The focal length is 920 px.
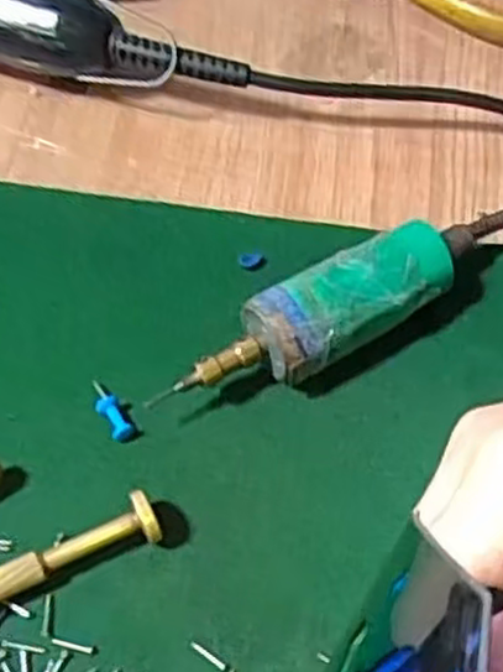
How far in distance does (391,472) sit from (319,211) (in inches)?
4.20

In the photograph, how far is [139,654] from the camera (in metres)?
0.248

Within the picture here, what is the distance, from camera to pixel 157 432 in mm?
286

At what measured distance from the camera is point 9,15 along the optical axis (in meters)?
0.344

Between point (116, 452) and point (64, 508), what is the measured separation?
2.3 cm

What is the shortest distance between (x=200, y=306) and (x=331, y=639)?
0.395 ft

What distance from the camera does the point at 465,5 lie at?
14.91 inches

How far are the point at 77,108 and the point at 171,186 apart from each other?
0.172 ft

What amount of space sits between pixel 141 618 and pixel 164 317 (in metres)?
0.103

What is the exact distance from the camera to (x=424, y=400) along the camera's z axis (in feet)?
0.955

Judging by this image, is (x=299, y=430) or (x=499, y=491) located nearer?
(x=499, y=491)

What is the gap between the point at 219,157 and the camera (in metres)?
0.352

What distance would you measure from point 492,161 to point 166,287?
0.133 m

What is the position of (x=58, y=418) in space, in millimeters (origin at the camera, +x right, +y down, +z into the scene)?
(-60, 27, 292)

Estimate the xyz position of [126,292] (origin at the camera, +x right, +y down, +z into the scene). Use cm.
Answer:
(-4.2, -1.3, 32.0)

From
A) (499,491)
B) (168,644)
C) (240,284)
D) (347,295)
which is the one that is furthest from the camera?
(240,284)

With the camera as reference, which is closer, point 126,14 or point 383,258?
point 383,258

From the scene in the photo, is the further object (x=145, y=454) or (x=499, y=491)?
(x=145, y=454)

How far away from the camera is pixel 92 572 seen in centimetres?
26.1

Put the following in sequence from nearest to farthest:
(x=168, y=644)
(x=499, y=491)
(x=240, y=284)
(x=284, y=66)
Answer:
(x=499, y=491) < (x=168, y=644) < (x=240, y=284) < (x=284, y=66)

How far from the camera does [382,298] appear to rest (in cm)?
28.4

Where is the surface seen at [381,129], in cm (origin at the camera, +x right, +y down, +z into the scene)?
(4.9, -7.5, 35.7)

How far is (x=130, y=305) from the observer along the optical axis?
31.6 centimetres
